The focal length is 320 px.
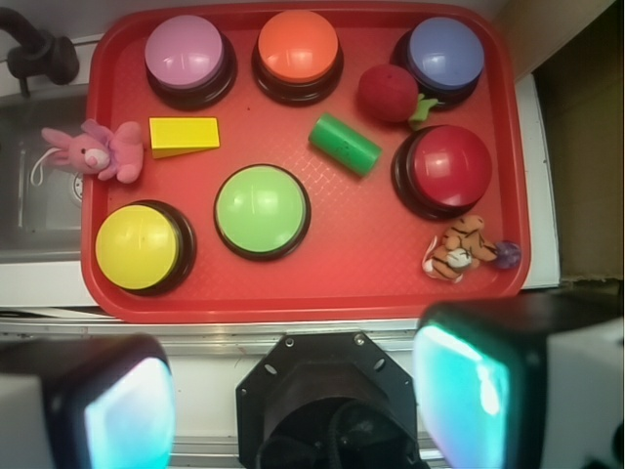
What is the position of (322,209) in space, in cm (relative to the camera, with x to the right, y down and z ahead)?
(2.4, -2.7, 29.5)

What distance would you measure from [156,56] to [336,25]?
0.172 m

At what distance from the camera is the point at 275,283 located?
29.1 cm

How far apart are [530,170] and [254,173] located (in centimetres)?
27.2

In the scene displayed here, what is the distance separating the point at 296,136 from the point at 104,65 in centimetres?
20.0

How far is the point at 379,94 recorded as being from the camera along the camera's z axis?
0.268 meters

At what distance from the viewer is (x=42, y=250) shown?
30.4 centimetres

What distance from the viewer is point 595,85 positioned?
0.840 feet

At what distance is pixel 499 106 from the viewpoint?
29.6 cm

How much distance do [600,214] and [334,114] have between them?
0.258 meters

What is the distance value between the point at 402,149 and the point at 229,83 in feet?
0.558

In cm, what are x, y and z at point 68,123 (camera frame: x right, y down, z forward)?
(-23.2, -11.8, 31.1)

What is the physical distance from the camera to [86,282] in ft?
0.944

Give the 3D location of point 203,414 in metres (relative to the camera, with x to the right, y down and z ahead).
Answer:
(-0.086, 0.162, 0.291)

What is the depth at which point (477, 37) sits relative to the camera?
27.6cm

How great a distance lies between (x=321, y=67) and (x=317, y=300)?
0.664ft

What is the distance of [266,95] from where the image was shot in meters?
0.300

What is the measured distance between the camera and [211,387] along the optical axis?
291mm
